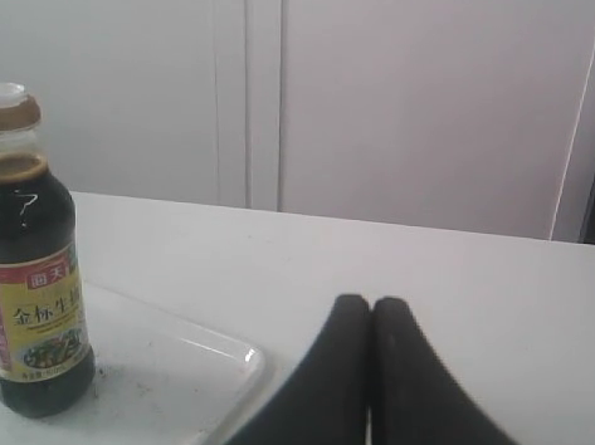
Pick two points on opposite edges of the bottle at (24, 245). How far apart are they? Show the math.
True size ~ 23.3 cm
Opposite edges: (3, 83), (47, 416)
Size in pixels = sqrt((47 - 3)**2 + (416 - 83)**2) = 336 px
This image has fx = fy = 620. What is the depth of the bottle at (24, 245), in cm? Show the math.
Depth = focal length * true size / size in pixels = 620 * 23.3 / 336 = 43.0 cm
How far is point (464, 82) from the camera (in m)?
1.124
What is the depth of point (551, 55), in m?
1.089
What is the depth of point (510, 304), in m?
0.616
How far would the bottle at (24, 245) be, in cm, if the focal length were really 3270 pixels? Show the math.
Depth = focal length * true size / size in pixels = 3270 * 23.3 / 336 = 226.8 cm
